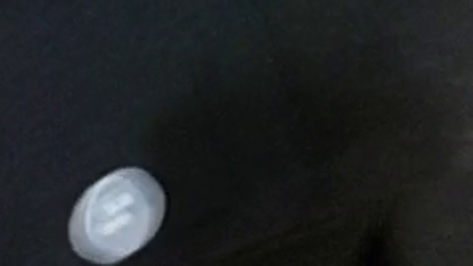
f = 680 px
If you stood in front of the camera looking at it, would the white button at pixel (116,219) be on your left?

no

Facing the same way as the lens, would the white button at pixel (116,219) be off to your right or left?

left

